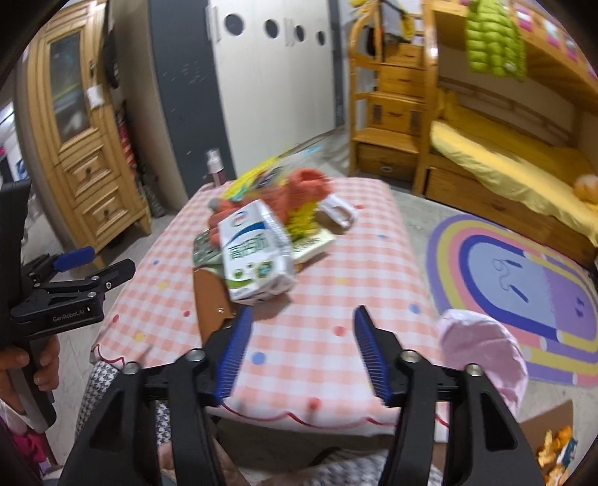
Going straight from the pink bottle at (215, 168) to the spot at (394, 193) covers 1.114 m.
Looking at the pink bottle at (215, 168) and the brown sheet at (210, 303), the camera sits closer to the brown sheet.
The z-distance from the camera to the spot at (394, 193) is 1.287 m.
The camera is separated from the silver foil packet at (203, 250) by 0.329 m.
From the lens, the spot at (159, 247) is about 0.371 m away.
The spot at (486, 330) lies at roughly 0.364 m from the camera.
In this photo, of the orange cloth at (299, 190) and the pink bag at (486, 351), the one closer to the camera is the orange cloth.
